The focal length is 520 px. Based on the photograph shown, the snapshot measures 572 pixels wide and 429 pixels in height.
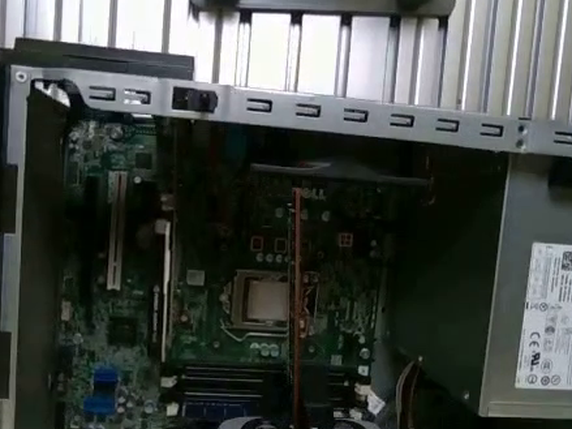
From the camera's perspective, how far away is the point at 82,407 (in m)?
0.380

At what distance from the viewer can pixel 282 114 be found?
233mm

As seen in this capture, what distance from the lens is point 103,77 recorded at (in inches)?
8.57

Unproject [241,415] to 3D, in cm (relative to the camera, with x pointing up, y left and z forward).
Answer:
(-15.2, 3.4, 38.4)

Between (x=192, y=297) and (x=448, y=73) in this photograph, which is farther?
(x=448, y=73)

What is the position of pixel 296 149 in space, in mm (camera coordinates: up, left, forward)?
(32, -5, 255)

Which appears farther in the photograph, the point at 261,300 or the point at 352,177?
the point at 261,300

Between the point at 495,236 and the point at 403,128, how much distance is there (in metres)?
0.082

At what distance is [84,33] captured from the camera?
0.374 m

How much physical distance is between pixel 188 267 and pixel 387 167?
188 mm

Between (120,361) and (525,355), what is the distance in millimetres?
277

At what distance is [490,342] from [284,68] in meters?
0.244

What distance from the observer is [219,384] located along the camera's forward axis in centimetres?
39.1

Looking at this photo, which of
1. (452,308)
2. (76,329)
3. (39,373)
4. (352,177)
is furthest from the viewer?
(76,329)

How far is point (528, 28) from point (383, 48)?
0.121 metres

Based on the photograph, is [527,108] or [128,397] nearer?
[128,397]

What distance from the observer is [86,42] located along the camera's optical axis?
0.374 metres

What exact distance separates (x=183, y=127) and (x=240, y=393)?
0.205 metres

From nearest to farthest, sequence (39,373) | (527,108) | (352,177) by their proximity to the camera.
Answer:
1. (352,177)
2. (39,373)
3. (527,108)

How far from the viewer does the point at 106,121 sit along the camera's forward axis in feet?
1.222

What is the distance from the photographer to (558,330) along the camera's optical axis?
0.279 metres

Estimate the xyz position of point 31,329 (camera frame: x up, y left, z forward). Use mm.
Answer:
(-73, 162, 314)

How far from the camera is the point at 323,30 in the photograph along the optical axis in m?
0.404
